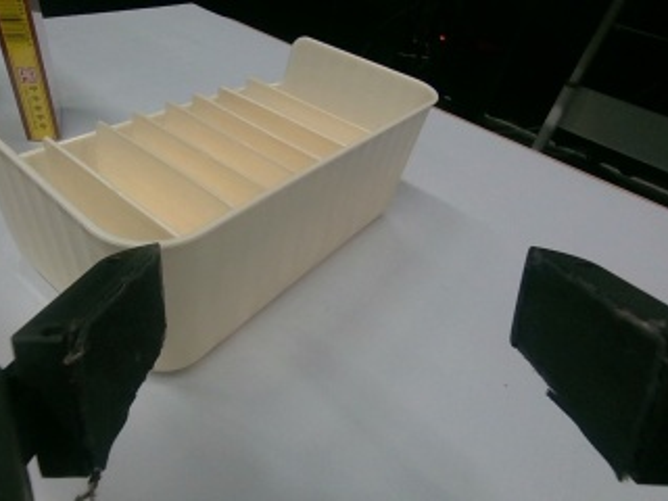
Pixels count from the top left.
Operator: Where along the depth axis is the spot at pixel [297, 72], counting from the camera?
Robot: around 33.9 centimeters
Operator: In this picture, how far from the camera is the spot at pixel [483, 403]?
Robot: around 23.5 centimeters
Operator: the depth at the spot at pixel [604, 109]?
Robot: around 165.7 centimeters
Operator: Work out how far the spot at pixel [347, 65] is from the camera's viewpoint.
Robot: around 31.8 centimeters
